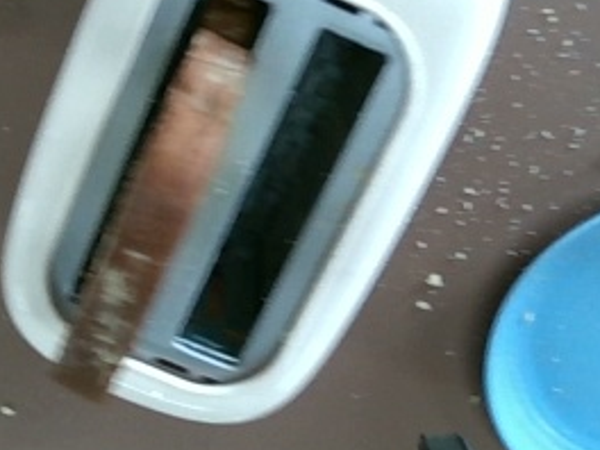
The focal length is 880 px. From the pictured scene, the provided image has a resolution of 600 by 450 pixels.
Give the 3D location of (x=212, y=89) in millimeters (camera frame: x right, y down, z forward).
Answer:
(-25, -39, 250)

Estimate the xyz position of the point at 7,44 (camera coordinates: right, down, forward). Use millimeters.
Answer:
(-151, -93, 435)

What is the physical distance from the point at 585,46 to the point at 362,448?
0.261 m

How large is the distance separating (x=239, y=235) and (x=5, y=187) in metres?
0.207

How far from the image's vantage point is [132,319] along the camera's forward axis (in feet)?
0.781

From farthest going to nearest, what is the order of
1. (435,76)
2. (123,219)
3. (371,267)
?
(371,267)
(435,76)
(123,219)

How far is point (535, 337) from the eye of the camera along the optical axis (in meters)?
0.505

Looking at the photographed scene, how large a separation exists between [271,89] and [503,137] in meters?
0.207

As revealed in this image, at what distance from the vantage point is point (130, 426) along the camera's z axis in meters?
0.532

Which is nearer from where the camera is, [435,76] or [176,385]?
[435,76]

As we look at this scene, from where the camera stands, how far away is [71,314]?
1.049 ft

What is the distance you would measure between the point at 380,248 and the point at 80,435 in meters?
0.295

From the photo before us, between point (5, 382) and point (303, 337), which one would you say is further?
point (5, 382)

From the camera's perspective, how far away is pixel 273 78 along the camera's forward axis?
11.36 inches

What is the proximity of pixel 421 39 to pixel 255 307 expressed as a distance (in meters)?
0.115

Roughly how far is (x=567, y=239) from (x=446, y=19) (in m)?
0.212

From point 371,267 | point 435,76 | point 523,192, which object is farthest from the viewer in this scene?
point 523,192

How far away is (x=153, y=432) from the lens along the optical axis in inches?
21.03

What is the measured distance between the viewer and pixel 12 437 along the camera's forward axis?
21.02 inches

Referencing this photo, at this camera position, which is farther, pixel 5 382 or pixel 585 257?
pixel 5 382

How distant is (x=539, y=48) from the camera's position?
0.445 metres

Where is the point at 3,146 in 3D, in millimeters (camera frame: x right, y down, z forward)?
(-159, -42, 458)

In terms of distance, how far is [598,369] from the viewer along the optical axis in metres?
0.514
